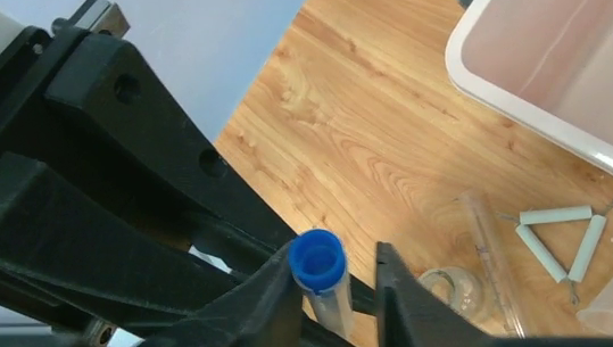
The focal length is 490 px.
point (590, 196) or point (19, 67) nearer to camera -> I'd say point (19, 67).
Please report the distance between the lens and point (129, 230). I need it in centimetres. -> Around 12.8 cm.
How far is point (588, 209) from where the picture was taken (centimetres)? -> Depth: 36.0 cm.
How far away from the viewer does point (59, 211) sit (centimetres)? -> Roughly 11.5 cm from the viewpoint.
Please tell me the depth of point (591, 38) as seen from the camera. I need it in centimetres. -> Close to 39.3 cm.
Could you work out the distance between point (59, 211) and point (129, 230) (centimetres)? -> Looks like 1.8 cm.
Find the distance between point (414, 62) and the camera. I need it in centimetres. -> Somewhere near 50.6 cm.
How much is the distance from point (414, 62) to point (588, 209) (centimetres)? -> Around 23.2 cm, point to point.
